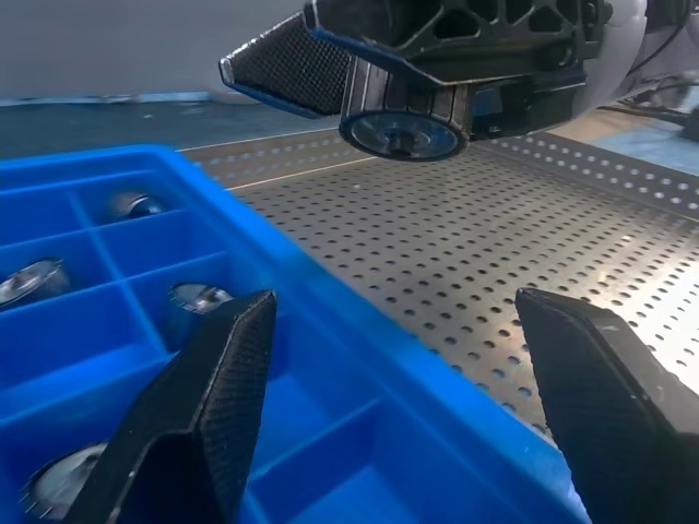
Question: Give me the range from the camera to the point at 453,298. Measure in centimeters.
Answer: 26.6

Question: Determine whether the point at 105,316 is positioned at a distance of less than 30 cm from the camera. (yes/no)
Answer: yes

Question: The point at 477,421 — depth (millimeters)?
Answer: 122

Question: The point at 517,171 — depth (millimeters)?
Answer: 485

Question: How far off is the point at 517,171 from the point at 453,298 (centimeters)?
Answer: 28.2

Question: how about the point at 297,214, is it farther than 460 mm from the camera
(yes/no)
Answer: no

